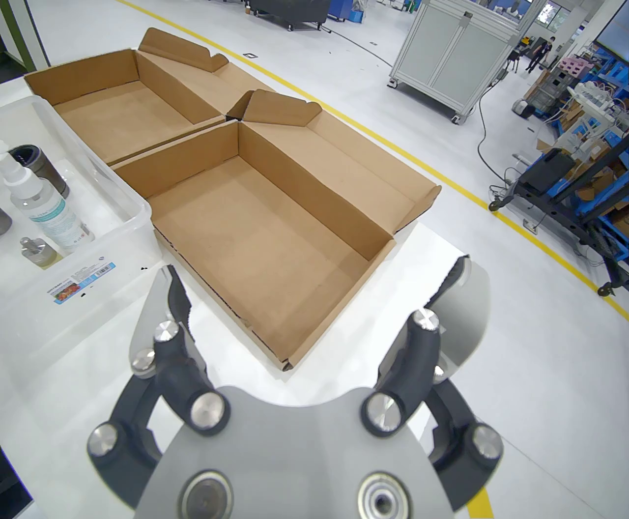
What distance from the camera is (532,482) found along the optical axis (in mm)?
769

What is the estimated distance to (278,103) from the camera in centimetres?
44.1

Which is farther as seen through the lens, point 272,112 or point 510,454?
point 510,454

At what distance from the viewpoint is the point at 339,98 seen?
2122 millimetres

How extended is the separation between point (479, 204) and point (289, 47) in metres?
2.682

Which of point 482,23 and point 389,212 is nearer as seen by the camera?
point 389,212

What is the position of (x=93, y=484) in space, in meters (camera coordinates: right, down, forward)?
(-0.196, 0.219, 0.191)

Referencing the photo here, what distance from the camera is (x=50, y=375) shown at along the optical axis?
227mm

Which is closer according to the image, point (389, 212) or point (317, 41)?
point (389, 212)

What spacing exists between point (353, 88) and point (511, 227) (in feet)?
6.391

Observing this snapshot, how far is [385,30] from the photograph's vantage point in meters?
4.562

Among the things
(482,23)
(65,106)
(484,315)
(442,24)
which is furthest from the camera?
(442,24)

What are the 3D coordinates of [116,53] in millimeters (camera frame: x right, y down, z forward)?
(-390, -410, 449)

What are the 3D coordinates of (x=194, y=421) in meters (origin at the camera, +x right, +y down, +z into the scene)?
(-0.026, 0.040, 0.053)

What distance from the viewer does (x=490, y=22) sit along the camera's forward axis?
6.106ft

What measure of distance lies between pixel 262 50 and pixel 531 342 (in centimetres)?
330.2

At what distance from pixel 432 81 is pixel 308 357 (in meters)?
3.197

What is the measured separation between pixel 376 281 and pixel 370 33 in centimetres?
563.3

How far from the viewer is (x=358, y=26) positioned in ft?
13.841

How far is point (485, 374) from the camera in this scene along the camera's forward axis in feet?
3.234

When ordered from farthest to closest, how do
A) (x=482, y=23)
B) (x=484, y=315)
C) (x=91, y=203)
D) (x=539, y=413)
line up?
(x=482, y=23) > (x=539, y=413) > (x=91, y=203) > (x=484, y=315)

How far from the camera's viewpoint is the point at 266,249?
0.354 m

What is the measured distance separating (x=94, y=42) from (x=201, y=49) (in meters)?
2.327
